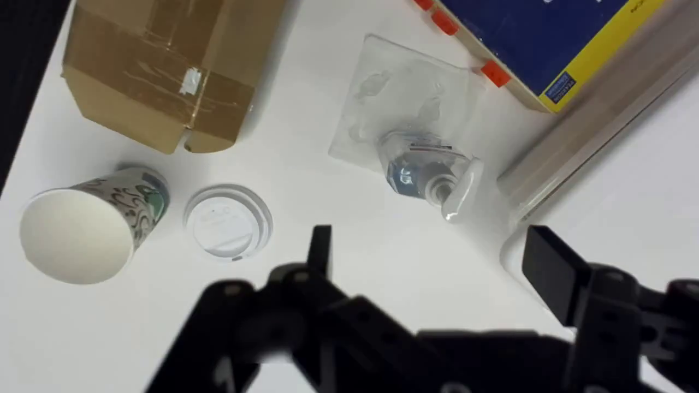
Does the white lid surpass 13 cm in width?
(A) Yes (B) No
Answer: (B)
